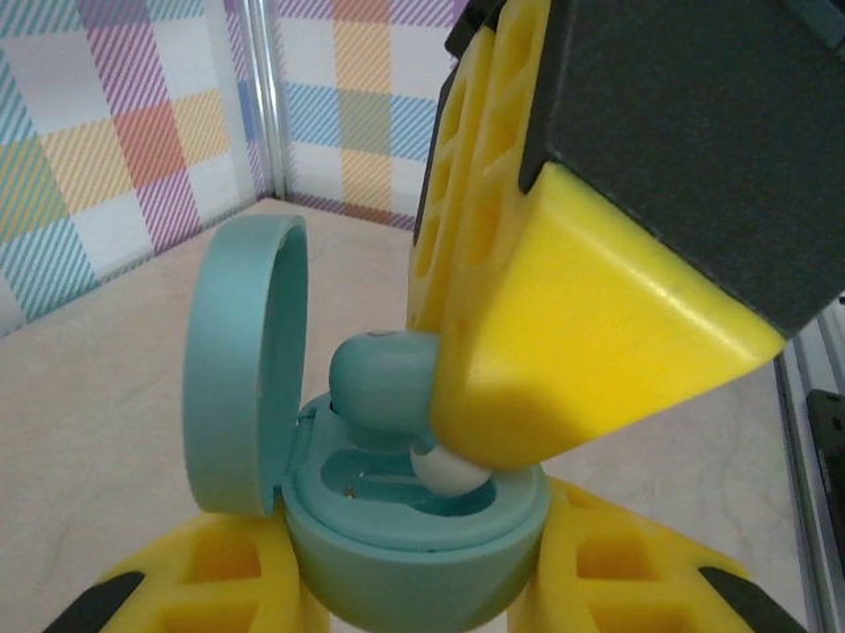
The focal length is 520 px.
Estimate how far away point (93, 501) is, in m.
0.366
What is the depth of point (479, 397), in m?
0.062
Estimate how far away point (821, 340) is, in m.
0.540
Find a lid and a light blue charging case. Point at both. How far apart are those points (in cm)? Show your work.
Lid: pixel (244, 350), depth ≈ 5.2 cm
Light blue charging case: pixel (398, 557), depth ≈ 5.8 cm
Offset across the image ≈ 2.8 cm
Depth offset = 5.8 - 5.2 = 0.6 cm
Straight-line distance = √(offset across the image² + depth offset²) = √(2.8² + 0.6²) = 2.9 cm
